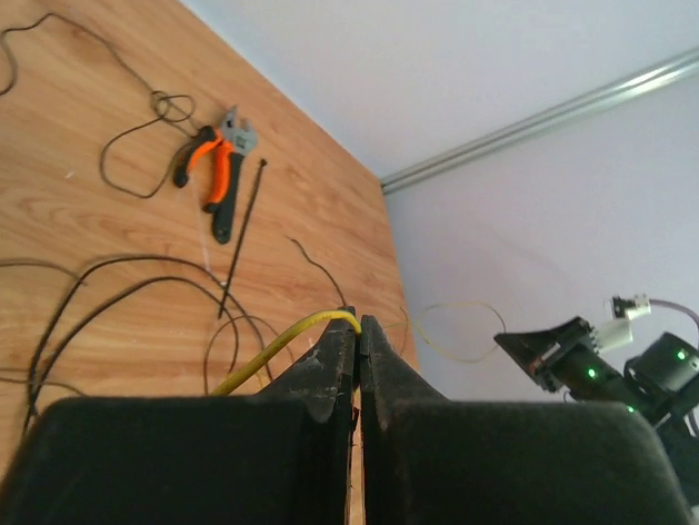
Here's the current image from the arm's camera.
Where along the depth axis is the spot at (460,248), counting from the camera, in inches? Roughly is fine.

Maybe 37 in.

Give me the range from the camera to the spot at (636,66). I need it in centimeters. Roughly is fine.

81 cm, roughly.

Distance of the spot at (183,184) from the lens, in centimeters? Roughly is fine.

42 cm from the camera.

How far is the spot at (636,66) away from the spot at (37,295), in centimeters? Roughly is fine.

It's about 100 cm.

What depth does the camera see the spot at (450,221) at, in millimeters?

The depth is 973 mm.

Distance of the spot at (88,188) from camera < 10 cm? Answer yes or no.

no

